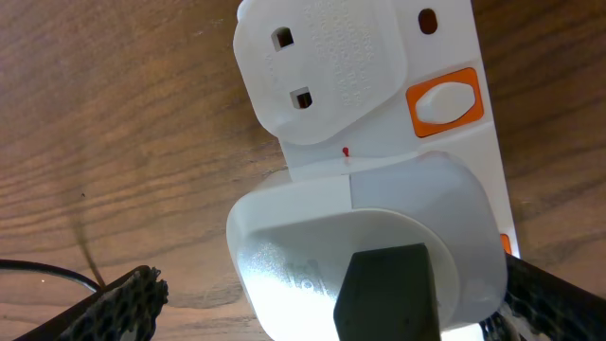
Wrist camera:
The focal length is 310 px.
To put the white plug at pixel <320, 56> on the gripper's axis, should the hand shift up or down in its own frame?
Up.
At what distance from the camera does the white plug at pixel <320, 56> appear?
About 9.0 cm.
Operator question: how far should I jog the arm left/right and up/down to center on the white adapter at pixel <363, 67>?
Right: 1.8 cm, then up: 6.1 cm.
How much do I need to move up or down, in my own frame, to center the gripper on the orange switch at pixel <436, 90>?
Up: 5.5 cm.
